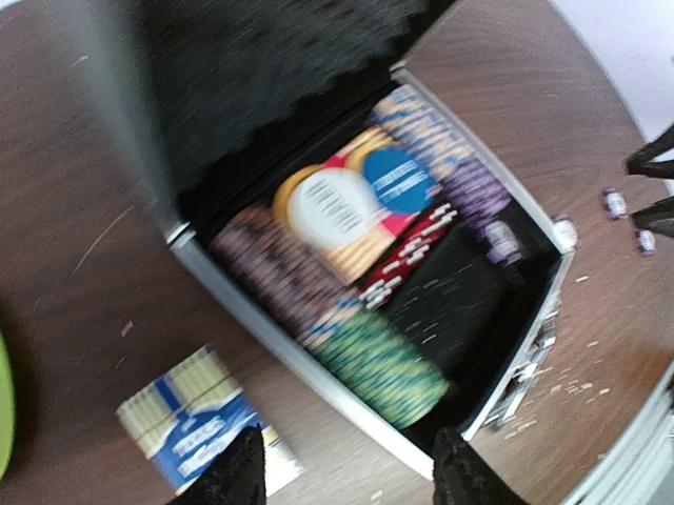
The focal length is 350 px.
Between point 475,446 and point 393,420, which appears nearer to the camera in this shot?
point 393,420

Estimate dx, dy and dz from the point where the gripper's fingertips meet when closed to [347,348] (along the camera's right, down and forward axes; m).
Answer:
(-0.001, -0.009, 0.084)

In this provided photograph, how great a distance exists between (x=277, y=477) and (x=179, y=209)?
0.15 meters

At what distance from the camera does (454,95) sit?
0.30 meters

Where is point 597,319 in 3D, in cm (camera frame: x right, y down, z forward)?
(24.6, 5.5, 28.4)

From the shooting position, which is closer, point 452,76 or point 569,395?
point 569,395

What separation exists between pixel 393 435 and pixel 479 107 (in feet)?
0.96

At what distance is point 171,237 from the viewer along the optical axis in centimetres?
17.3

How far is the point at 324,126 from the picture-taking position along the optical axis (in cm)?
20.9

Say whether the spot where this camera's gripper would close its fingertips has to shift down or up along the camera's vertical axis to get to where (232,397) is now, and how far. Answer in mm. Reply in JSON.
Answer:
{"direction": "down", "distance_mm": 19}

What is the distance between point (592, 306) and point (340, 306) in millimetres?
265

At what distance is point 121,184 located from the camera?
0.20 metres

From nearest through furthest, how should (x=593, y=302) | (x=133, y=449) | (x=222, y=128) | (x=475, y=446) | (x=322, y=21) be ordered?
(x=322, y=21) → (x=222, y=128) → (x=133, y=449) → (x=475, y=446) → (x=593, y=302)

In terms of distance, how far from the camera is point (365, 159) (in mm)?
218

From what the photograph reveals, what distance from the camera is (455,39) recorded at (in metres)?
0.33

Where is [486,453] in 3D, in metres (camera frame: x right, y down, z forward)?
(0.104, 0.143, 0.225)

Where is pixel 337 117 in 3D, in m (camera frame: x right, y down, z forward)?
(-0.005, -0.093, 0.213)

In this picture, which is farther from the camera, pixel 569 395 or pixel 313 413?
pixel 569 395

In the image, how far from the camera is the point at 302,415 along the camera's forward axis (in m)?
0.20

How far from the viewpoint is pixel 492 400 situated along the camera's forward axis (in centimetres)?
19.7

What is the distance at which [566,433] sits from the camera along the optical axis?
24.6 cm

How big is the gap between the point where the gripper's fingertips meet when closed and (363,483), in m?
0.14

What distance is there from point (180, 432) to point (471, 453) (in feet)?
0.51

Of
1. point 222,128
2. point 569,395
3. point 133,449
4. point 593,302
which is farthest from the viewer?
point 593,302

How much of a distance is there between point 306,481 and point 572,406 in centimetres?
23.4

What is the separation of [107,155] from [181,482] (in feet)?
0.72

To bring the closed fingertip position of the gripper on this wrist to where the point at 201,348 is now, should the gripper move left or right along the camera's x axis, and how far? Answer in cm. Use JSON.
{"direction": "left", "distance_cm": 8.0}
